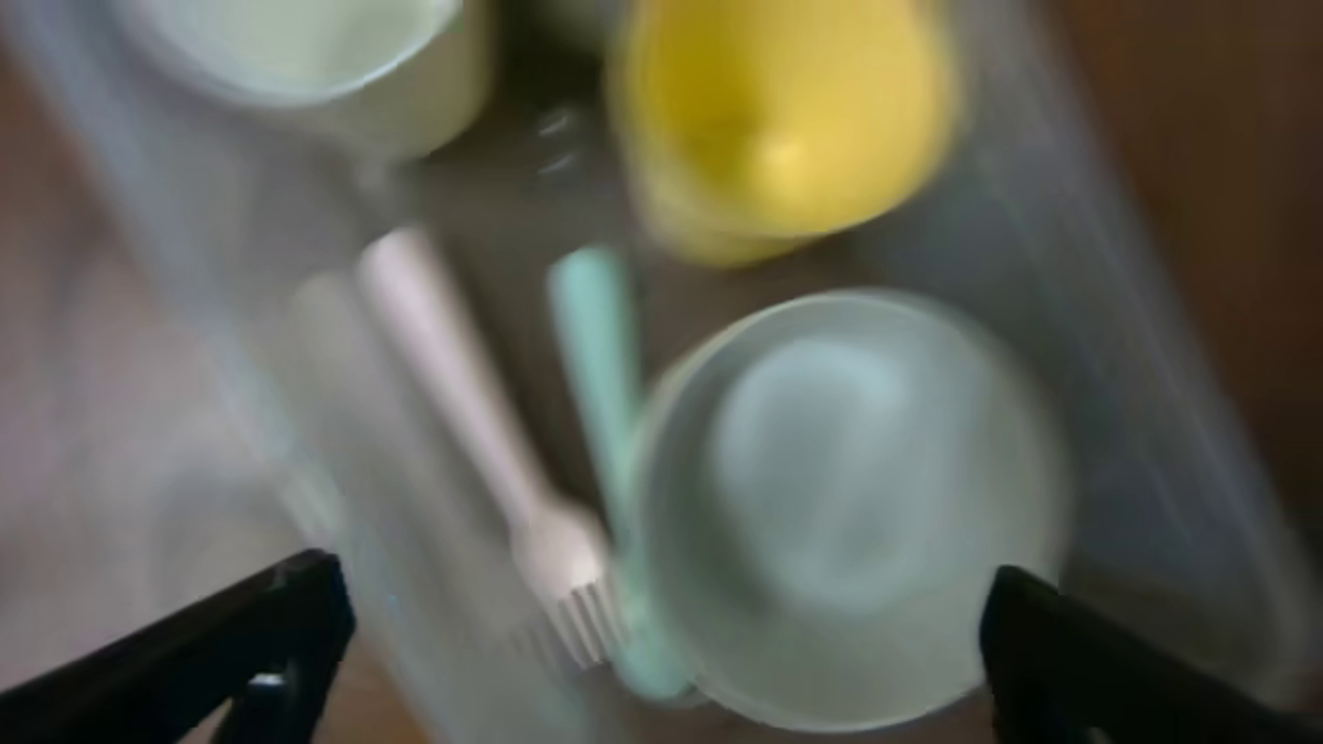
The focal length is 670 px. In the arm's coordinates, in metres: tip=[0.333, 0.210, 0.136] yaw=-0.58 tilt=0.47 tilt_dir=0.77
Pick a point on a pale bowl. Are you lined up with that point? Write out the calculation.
Pale bowl: at (846, 497)
Going straight down, the gripper lands at: (622, 508)
Error right in the picture ~ 0.070 m
Error up in the picture ~ -0.001 m
Picture right, in the arm's axes = (cos(yaw), sin(yaw)) = (cos(-0.58), sin(-0.58)) = (0.836, -0.548)
Picture up, in the arm's axes = (-sin(yaw), cos(yaw)) = (0.548, 0.836)
Move = error right * picture right + error up * picture up = 0.070 * (0.836, -0.548) + (-0.001) * (0.548, 0.836) = (0.058, -0.039) m
Target = tip + move = (0.333, 0.210) + (0.058, -0.039) = (0.391, 0.171) m
Length of the move = sqrt(0.058**2 + (-0.039)**2) = 0.070 m
Lined up (within 0.02 m)? 0.070 >= 0.02, so no
